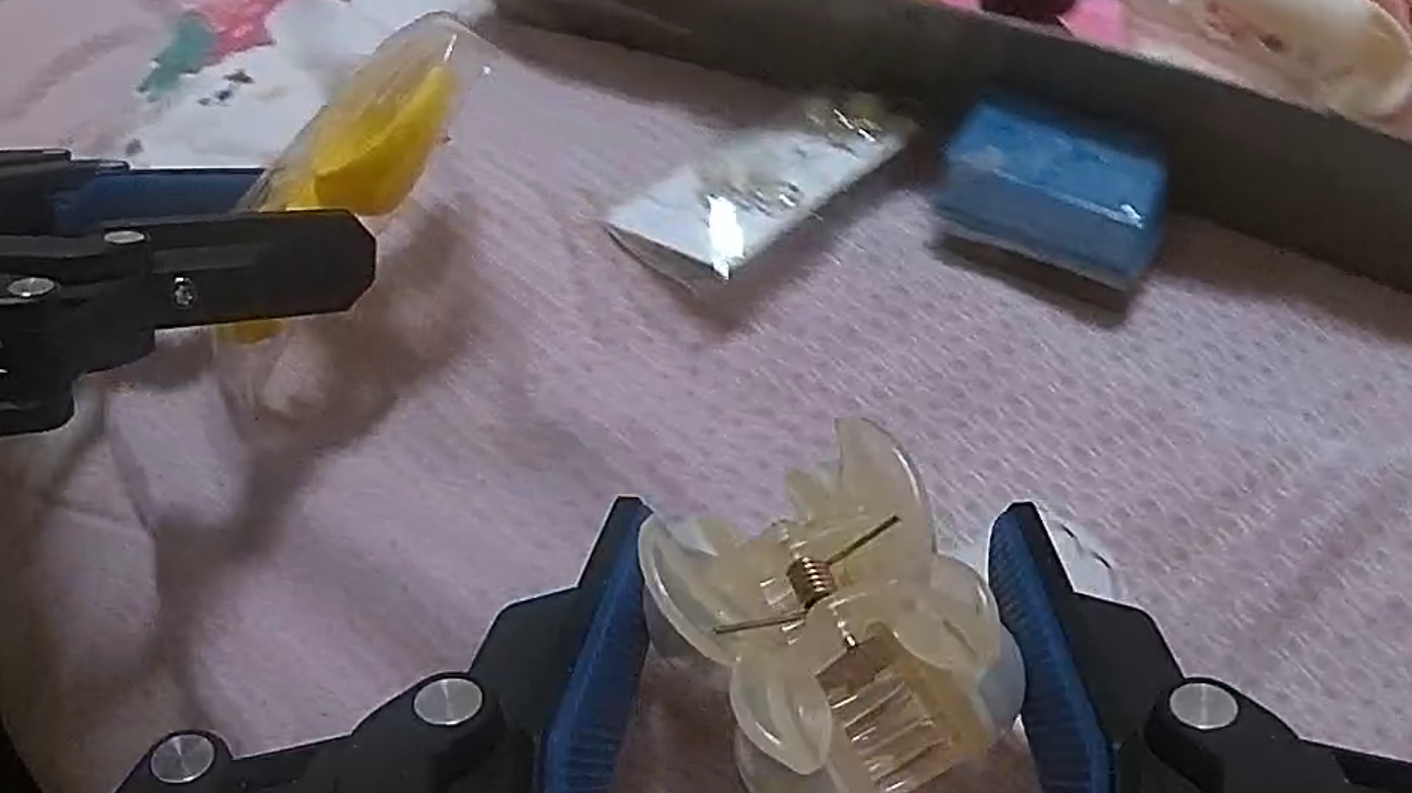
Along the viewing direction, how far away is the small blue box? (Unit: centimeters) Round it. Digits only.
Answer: 17
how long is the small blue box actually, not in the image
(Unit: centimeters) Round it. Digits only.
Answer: 4
